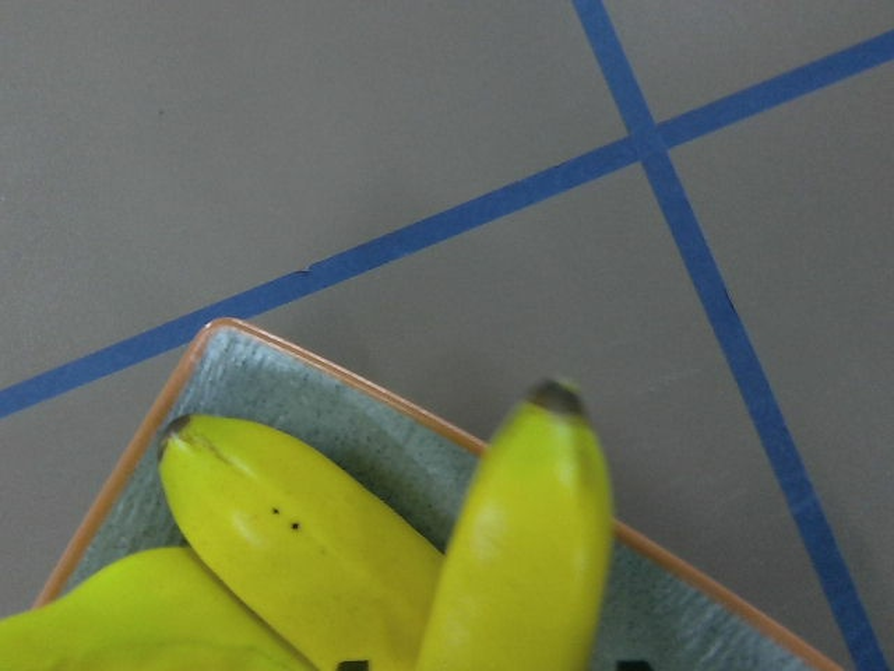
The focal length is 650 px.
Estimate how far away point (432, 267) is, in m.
0.239
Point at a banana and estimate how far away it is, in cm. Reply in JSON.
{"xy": [517, 604], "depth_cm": 13.2}
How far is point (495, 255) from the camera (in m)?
0.238
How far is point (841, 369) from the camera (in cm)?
22.7
